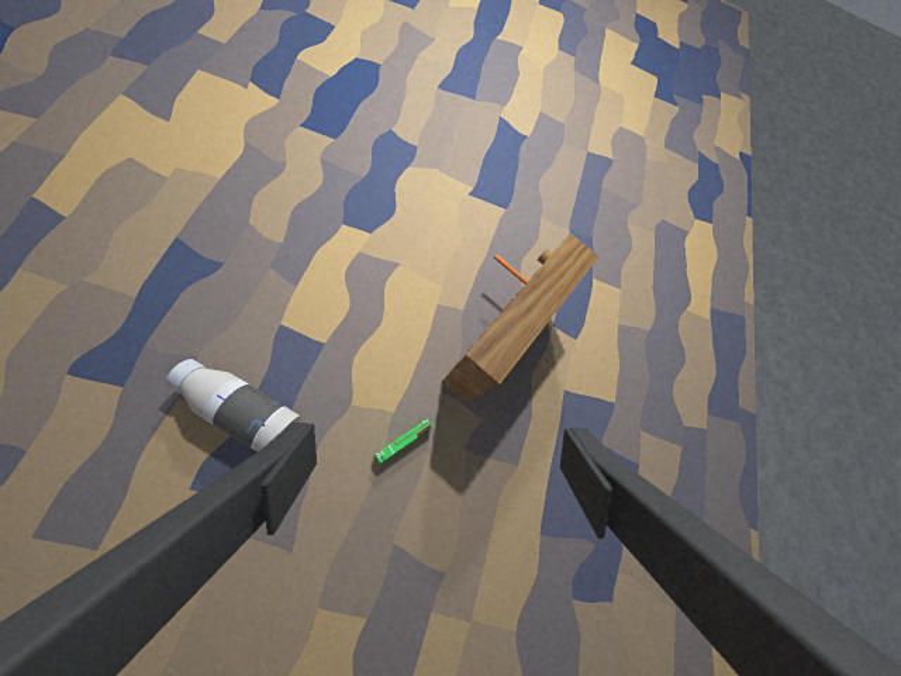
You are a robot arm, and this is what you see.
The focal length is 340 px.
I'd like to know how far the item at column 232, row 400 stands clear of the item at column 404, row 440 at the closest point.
Roughly 0.079 m.
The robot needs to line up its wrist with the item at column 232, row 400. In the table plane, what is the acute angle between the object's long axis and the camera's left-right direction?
Roughly 30°.
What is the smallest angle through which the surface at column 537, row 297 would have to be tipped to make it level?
Roughly 0°.
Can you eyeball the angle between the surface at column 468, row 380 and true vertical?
Roughly 0°.
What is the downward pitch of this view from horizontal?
Roughly 69°.
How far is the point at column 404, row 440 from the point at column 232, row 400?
Roughly 0.157 m.
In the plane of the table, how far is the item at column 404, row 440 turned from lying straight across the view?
Roughly 34°.
